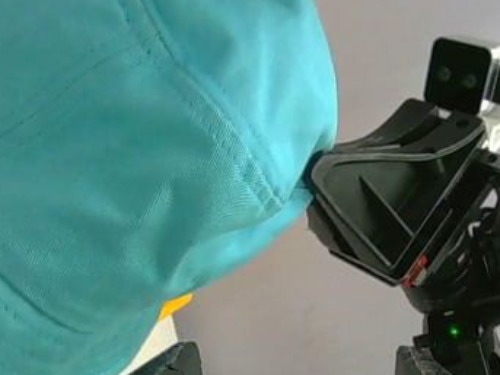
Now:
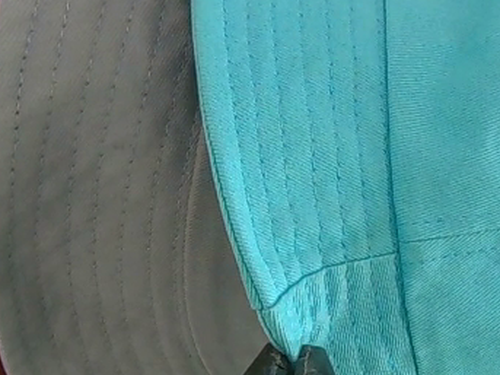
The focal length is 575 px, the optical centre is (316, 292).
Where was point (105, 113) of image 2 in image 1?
out of view
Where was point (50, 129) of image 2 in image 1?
out of view
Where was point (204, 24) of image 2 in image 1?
out of view
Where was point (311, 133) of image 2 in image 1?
out of view
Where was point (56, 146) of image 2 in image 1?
out of view
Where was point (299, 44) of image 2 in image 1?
out of view
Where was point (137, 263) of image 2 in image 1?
out of view
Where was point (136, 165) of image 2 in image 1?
out of view
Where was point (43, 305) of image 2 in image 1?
out of view
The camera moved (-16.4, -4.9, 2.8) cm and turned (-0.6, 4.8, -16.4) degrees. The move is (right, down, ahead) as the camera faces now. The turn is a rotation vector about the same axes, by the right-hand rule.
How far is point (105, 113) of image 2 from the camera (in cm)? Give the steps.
Same point in image 1: out of view, so can't triangulate
Estimated depth ≈ 13.5 cm
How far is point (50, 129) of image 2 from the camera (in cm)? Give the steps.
Same point in image 1: out of view, so can't triangulate
Estimated depth ≈ 13.3 cm
